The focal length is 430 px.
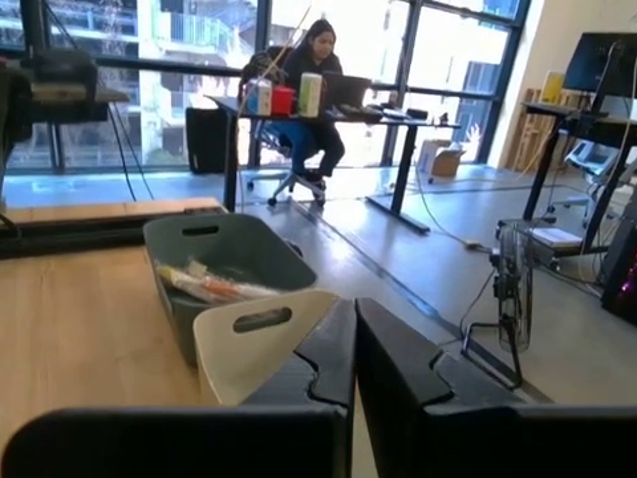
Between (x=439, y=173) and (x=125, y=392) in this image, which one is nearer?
(x=125, y=392)

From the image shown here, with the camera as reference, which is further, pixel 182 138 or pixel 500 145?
pixel 500 145

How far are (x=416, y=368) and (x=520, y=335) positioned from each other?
5.940 ft

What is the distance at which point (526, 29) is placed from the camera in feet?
14.857

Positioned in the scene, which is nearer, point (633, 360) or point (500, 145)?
point (633, 360)

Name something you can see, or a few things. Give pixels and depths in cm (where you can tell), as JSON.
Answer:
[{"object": "person", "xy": [311, 60], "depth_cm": 252.2}, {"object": "grey bin", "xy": [223, 266]}]

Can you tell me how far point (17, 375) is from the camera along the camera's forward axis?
14.39 inches

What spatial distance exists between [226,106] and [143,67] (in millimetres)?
1335

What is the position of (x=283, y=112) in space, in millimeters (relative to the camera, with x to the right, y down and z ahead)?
(-187, -675, 2280)

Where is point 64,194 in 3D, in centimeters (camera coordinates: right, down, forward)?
(-175.1, -30.7, 293.3)

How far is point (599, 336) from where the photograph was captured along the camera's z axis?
2173 millimetres

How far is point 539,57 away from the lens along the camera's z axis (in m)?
4.538

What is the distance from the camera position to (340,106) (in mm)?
2546

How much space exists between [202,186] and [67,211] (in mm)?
2798

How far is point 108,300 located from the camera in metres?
0.482

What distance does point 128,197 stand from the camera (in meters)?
3.036

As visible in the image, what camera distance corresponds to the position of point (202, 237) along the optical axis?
0.546 m

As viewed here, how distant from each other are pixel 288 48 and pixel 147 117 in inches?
56.95
